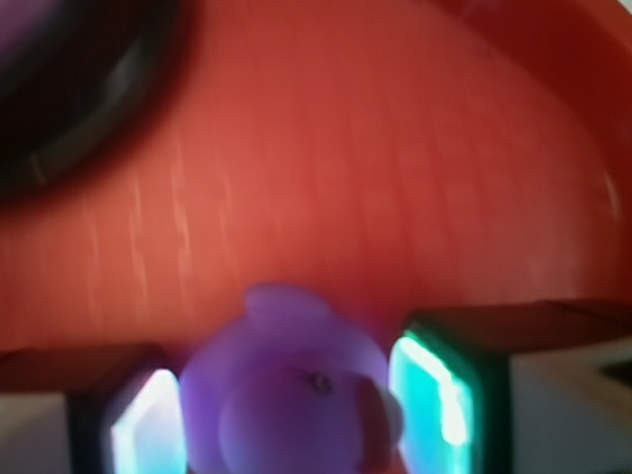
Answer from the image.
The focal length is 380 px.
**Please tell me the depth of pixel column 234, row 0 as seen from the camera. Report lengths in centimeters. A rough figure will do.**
It's roughly 9 cm from the lens.

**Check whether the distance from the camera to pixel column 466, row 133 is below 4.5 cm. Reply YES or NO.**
NO

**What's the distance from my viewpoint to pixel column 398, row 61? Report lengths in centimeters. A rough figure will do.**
Depth: 9 cm.

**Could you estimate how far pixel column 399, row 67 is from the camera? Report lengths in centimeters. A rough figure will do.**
Maybe 9 cm.

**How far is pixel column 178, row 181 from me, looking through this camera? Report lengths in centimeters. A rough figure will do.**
Estimated at 8 cm.

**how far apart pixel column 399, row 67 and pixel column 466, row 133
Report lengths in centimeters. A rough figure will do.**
About 2 cm.

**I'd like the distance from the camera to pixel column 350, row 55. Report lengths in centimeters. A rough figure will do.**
Pixel column 350, row 55 sits about 9 cm away.

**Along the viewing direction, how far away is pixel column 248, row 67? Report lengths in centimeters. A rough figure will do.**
It's 9 cm away.

